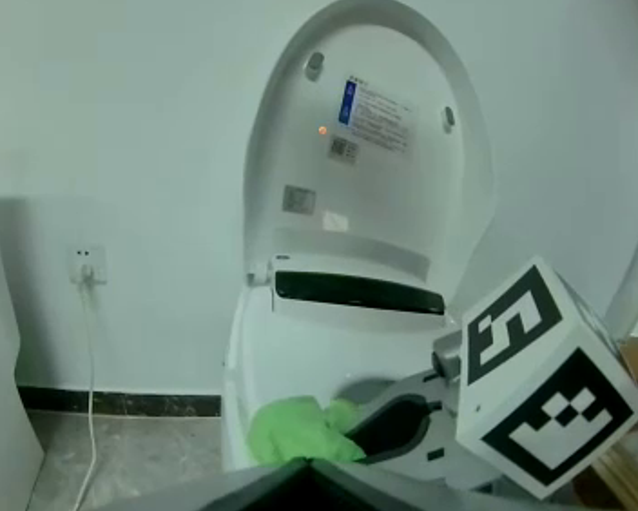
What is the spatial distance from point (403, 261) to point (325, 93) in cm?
31.7

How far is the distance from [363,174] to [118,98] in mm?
451

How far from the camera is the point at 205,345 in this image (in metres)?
0.587

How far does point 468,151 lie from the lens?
504mm

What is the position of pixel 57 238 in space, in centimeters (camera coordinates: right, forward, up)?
(-51.4, 42.2, 6.5)

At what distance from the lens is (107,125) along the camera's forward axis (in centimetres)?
41.5

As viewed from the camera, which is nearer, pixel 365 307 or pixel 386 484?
pixel 386 484

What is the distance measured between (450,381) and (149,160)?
1.829 ft

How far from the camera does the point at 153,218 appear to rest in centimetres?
48.3

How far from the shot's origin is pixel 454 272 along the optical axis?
502 millimetres

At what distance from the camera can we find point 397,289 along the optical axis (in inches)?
16.78

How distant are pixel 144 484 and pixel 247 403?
1.735 ft

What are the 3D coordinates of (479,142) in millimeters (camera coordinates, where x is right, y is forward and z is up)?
(297, 484, 223)

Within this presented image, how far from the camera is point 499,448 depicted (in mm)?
79

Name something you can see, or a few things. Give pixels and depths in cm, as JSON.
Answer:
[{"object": "lid", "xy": [367, 133], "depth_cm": 46.0}]

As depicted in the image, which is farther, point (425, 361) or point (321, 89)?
point (321, 89)

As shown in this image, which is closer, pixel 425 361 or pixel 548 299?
pixel 548 299

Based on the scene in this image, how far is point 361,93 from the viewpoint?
452 millimetres
